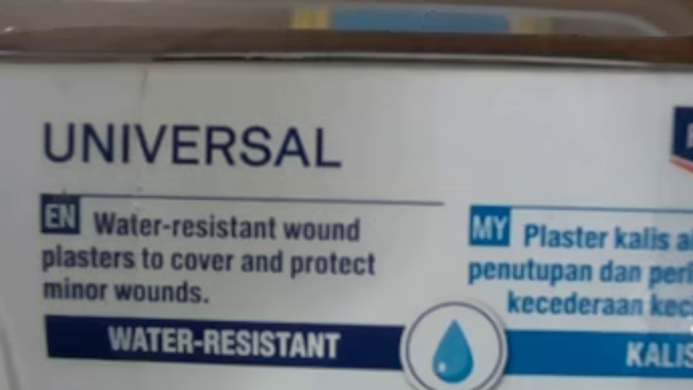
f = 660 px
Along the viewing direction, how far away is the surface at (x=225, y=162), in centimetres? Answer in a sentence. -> The distance between the lens and the surface at (x=225, y=162) is 5.2 centimetres.
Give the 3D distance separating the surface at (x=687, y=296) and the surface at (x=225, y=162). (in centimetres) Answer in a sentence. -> The segment joining the surface at (x=687, y=296) and the surface at (x=225, y=162) has a length of 3.9 centimetres.
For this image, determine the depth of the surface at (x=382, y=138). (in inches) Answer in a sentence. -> Measured from the camera, the surface at (x=382, y=138) is 2.0 inches away.
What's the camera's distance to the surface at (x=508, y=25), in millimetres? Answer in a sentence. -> The z-distance from the camera to the surface at (x=508, y=25) is 231 millimetres.
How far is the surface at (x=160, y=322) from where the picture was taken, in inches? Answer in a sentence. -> The camera is separated from the surface at (x=160, y=322) by 2.2 inches.
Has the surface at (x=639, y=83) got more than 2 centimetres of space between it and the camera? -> yes
